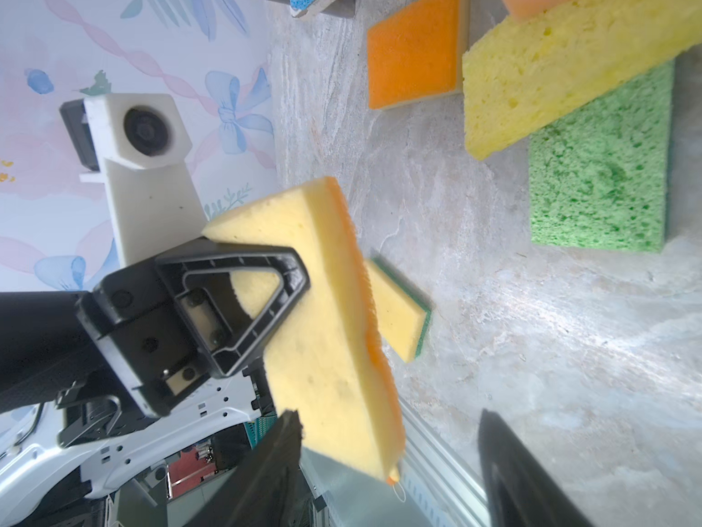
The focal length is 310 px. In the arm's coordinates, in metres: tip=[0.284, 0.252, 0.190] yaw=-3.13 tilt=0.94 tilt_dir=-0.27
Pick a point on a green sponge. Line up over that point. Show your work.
Green sponge: at (598, 170)
Going straight down, the gripper lands at: (601, 294)
Gap right in the picture ≈ -0.005 m
Gap up in the picture ≈ 0.074 m
Picture right, in the arm's axes = (cos(yaw), sin(yaw)) = (cos(-3.13), sin(-3.13)) = (-1.000, -0.012)
Picture up, in the arm's axes = (-sin(yaw), cos(yaw)) = (0.012, -1.000)
Move = gap right * picture right + gap up * picture up = -0.005 * (-1.000, -0.012) + 0.074 * (0.012, -1.000) = (0.006, -0.074) m
Goal = tip + move = (0.284, 0.252) + (0.006, -0.074) = (0.290, 0.178) m
Length of the move = sqrt(0.006^2 + (-0.074)^2) = 0.074 m
Lined up already (within 0.02 m)? 0.074 >= 0.02, so no
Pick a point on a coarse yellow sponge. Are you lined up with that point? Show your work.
Coarse yellow sponge: at (589, 60)
Going straight down, the gripper lands at: (601, 294)
Gap right in the picture ≈ -0.006 m
Gap up in the picture ≈ 0.120 m
Picture right, in the arm's axes = (cos(yaw), sin(yaw)) = (cos(-3.13), sin(-3.13)) = (-1.000, -0.012)
Picture up, in the arm's axes = (-sin(yaw), cos(yaw)) = (0.012, -1.000)
Move = gap right * picture right + gap up * picture up = -0.006 * (-1.000, -0.012) + 0.120 * (0.012, -1.000) = (0.007, -0.120) m
Goal = tip + move = (0.284, 0.252) + (0.007, -0.120) = (0.291, 0.132) m
Length of the move = sqrt(0.007^2 + (-0.120)^2) = 0.120 m
Lined up (within 0.02 m)? 0.120 >= 0.02, so no
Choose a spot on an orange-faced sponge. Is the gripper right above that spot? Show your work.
Orange-faced sponge: at (414, 47)
Going straight down, the gripper lands at: (601, 294)
Gap right in the picture ≈ -0.157 m
Gap up in the picture ≈ 0.171 m
Picture right, in the arm's axes = (cos(yaw), sin(yaw)) = (cos(-3.13), sin(-3.13)) = (-1.000, -0.012)
Picture up, in the arm's axes = (-sin(yaw), cos(yaw)) = (0.012, -1.000)
Move = gap right * picture right + gap up * picture up = -0.157 * (-1.000, -0.012) + 0.171 * (0.012, -1.000) = (0.159, -0.169) m
Goal = tip + move = (0.284, 0.252) + (0.159, -0.169) = (0.443, 0.083) m
Length of the move = sqrt(0.159^2 + (-0.169)^2) = 0.232 m
Lined up (within 0.02 m)? 0.232 >= 0.02, so no
